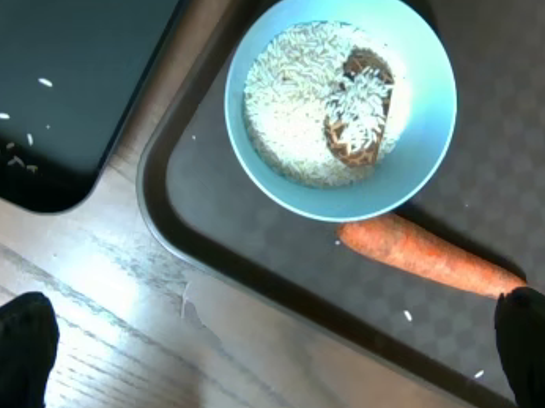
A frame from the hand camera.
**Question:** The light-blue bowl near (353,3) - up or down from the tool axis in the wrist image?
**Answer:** up

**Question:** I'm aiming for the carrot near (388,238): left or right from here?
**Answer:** right

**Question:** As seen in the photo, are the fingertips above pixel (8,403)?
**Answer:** yes

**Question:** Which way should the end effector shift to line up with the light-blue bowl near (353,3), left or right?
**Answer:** right

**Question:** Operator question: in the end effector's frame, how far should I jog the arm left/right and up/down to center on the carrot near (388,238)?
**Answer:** right 0.062 m, down 0.104 m

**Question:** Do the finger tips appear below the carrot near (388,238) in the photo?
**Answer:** yes

